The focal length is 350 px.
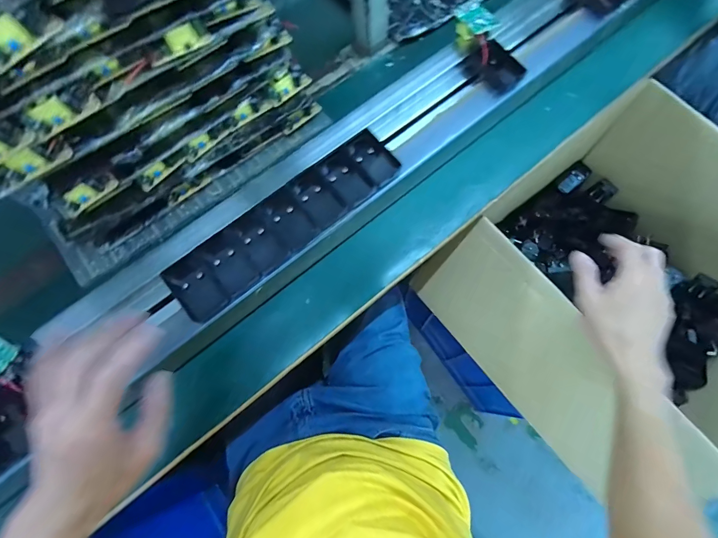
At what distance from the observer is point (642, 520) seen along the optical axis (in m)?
0.307

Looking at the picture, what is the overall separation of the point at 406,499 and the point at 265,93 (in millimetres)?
534

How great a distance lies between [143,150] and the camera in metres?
0.432

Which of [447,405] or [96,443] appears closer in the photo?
[96,443]

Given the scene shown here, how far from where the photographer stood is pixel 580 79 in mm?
560

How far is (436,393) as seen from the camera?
1075mm

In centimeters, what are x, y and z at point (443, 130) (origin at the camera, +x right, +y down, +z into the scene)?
(11.3, -18.2, 46.9)

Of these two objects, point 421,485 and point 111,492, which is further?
point 421,485

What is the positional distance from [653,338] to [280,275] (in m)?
0.415

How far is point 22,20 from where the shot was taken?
0.997 feet

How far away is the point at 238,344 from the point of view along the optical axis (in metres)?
0.462

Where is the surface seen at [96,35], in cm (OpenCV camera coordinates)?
(-24.1, -21.5, 35.1)

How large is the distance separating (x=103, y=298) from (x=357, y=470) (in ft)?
1.163

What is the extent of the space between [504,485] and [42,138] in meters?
1.201

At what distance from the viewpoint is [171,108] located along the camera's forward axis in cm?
43.0

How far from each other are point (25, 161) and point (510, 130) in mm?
592

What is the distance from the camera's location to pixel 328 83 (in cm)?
56.2

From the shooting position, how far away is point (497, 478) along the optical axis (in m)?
0.984

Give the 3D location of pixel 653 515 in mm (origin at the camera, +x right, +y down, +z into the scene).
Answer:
(269, 224, 300)

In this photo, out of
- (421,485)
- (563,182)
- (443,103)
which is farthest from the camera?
(563,182)

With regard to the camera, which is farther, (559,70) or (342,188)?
(559,70)

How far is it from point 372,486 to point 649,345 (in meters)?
0.339

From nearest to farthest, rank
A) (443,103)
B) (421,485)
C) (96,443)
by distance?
1. (96,443)
2. (421,485)
3. (443,103)
